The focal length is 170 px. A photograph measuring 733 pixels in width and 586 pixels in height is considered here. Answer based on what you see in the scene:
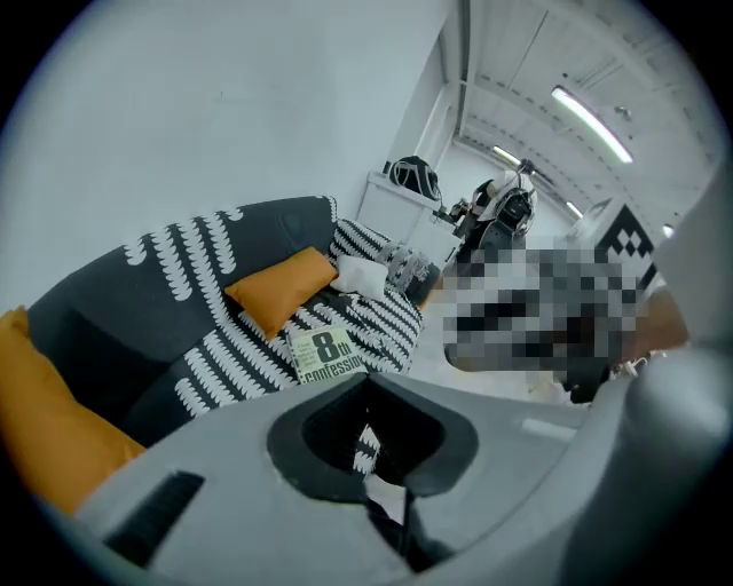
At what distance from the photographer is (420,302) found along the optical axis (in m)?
0.849

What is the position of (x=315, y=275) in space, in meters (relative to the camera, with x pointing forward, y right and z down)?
(0.597, -0.184, -0.052)

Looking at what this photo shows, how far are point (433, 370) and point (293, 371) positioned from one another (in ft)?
3.089

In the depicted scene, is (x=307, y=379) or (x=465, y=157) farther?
(x=465, y=157)

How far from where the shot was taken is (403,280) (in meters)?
0.815

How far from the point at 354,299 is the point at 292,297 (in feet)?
0.776

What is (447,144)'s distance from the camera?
3.383 metres

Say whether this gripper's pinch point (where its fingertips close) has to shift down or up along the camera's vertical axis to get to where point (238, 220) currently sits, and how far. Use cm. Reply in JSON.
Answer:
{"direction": "up", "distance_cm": 24.9}

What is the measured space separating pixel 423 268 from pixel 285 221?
1.993ft

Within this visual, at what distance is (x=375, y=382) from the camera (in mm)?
91

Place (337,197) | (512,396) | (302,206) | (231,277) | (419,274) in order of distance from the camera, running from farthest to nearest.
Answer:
(512,396), (337,197), (419,274), (302,206), (231,277)

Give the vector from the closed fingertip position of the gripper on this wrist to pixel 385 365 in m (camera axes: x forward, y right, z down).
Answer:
(0.401, 0.048, 0.183)

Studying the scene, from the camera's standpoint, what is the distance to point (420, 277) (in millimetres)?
782

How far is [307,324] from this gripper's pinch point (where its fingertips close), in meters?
0.471

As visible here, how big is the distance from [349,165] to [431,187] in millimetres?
585

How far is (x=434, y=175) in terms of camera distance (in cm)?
103.2

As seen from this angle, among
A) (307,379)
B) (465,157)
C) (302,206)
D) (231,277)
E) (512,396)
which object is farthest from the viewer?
(465,157)

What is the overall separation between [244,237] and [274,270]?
0.440ft

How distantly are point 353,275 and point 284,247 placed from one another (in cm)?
27.8

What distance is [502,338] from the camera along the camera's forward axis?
99 millimetres

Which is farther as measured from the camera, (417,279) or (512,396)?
(512,396)

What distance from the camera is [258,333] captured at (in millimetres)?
459

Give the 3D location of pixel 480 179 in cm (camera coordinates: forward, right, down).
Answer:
(378.0, 310.7, -306.2)

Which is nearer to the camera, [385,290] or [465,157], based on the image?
[385,290]

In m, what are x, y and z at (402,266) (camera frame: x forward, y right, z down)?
(0.791, 0.163, -0.112)

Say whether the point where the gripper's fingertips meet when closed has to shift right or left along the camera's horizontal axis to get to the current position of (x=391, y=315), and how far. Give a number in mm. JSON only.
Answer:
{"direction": "right", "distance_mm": 89}

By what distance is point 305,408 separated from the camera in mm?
61
